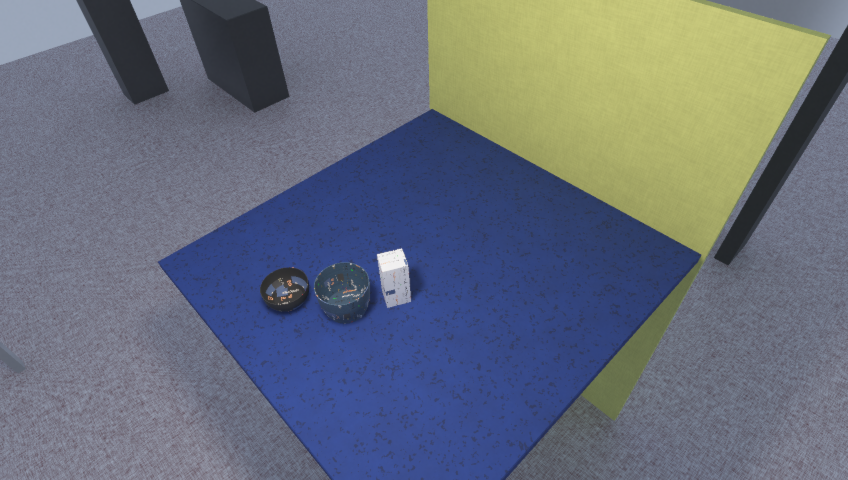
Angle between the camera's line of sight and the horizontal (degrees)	46°
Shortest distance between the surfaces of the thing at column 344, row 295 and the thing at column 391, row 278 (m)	0.028 metres
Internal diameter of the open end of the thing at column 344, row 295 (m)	0.117 metres
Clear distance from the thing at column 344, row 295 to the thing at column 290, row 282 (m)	0.027 metres
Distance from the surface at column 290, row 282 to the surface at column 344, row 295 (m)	0.137 metres
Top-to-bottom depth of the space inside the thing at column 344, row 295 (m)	0.082 metres
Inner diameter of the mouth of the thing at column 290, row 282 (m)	0.106 metres
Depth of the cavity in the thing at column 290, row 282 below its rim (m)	0.049 metres
